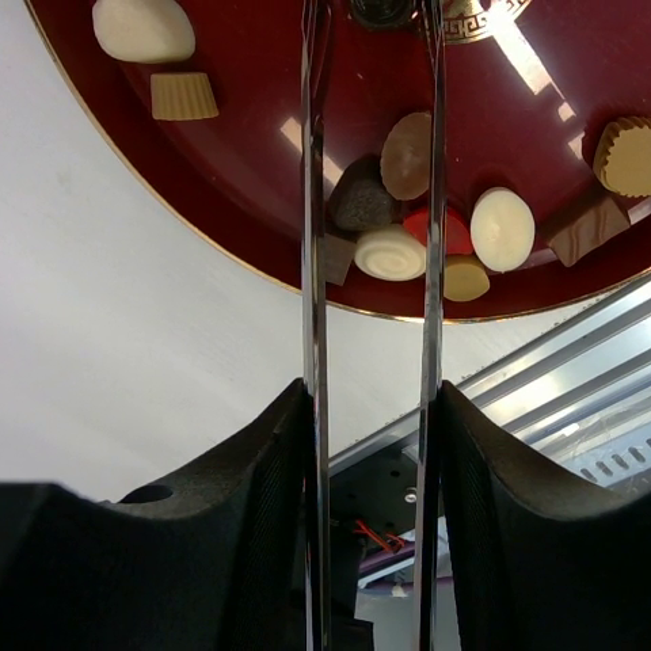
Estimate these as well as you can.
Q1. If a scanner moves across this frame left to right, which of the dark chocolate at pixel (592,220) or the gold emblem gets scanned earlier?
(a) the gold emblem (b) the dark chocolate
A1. a

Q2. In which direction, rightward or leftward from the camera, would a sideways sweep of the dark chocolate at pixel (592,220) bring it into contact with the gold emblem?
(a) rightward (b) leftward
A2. b

